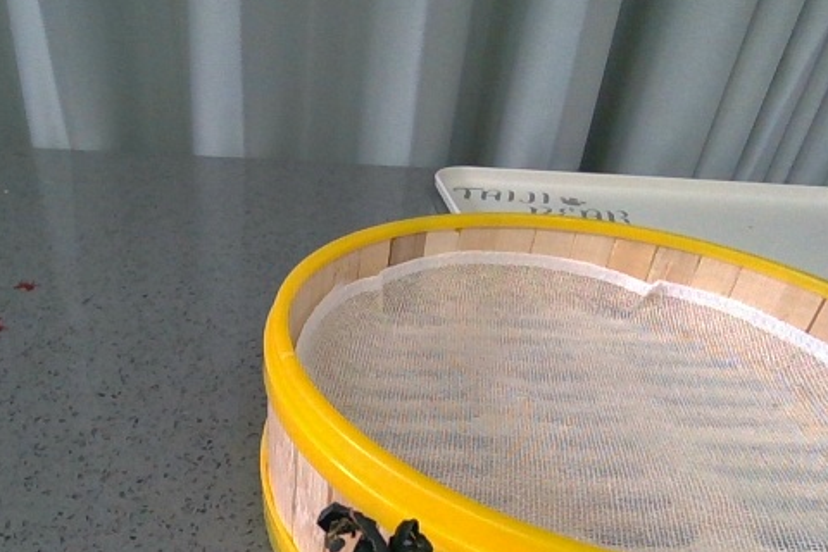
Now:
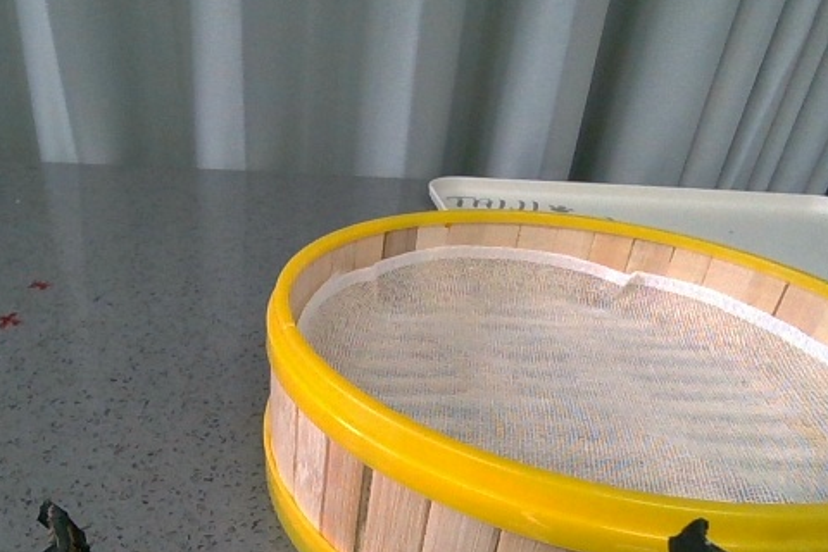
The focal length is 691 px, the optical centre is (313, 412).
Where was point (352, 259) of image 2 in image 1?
[356, 268]
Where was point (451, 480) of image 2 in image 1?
[468, 546]
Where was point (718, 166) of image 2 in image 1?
[736, 156]
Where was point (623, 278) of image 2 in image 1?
[645, 287]
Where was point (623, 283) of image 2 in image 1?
[644, 293]
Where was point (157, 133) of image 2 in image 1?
[153, 118]
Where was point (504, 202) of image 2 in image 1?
[513, 194]
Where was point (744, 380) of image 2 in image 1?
[775, 402]
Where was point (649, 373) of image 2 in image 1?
[673, 394]
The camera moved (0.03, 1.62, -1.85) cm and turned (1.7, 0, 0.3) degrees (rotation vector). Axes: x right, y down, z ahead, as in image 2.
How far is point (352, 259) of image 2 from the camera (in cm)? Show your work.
Same point in image 1: (356, 268)
Lens distortion: small
Corrected for the turn = (356, 268) rotated by (-1.7, 0, -0.3) degrees = (355, 289)
Parallax in y = 289 − 259 = 30 px
Pixels from centre = 289 − 412 = -123 px
Depth = (focal length × move down − pixels from centre × move ahead) ÷ parallax = (691 × 1.62 − (-123) × (-1.85)) ÷ 30 = (1119.42 − 227.55) ÷ 30 = 891.87 ÷ 30 = 29.7 cm
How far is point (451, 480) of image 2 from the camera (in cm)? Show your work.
Same point in image 1: (468, 546)
Lens distortion: small
Corrected for the turn = (468, 546) rotated by (-1.7, 0, -0.3) degrees = (470, 567)
Parallax in y = 567 − 480 = 87 px
Pixels from centre = 567 − 412 = 155 px
Depth = (focal length × move down − pixels from centre × move ahead) ÷ parallax = (691 × 1.62 − 155 × (-1.85)) ÷ 87 = (1119.42 − (-286.75)) ÷ 87 = 1406.17 ÷ 87 = 16.2 cm
